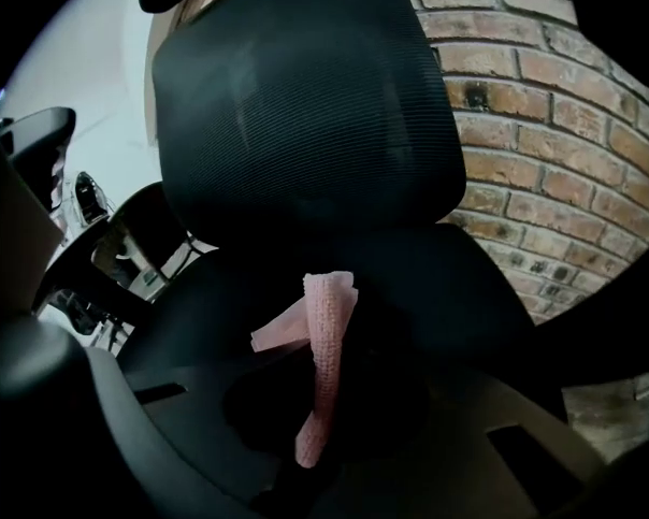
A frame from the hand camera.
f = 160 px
the spot at (430, 163) depth from viewpoint (inches) ... 5.2
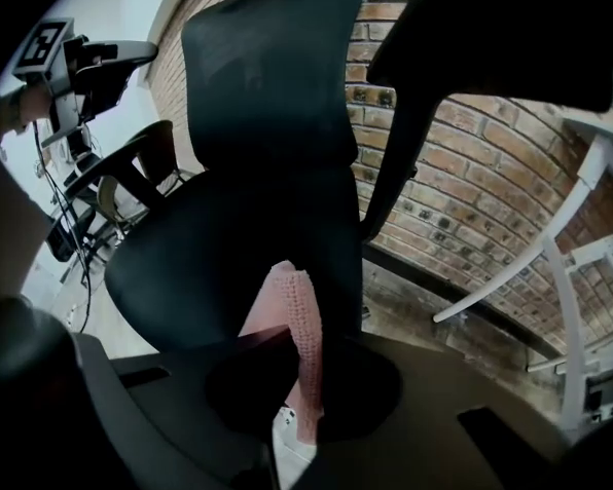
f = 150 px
the spot at (447, 215) depth from viewpoint (inches) ... 13.9
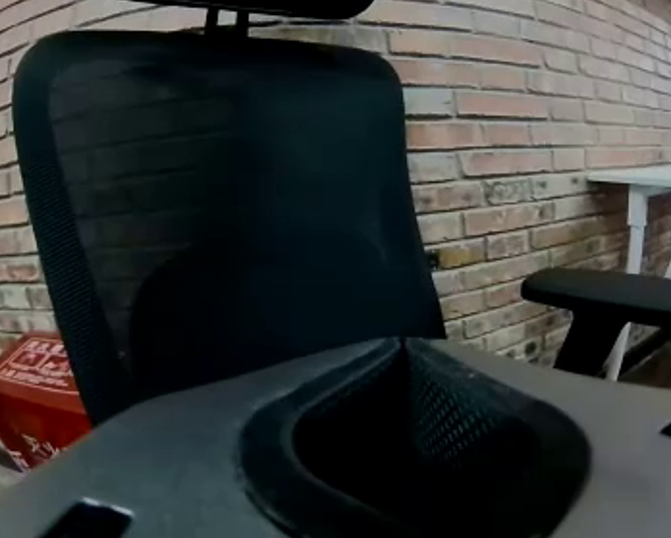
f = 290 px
the spot at (606, 83) depth from viewpoint (inches) ... 19.1
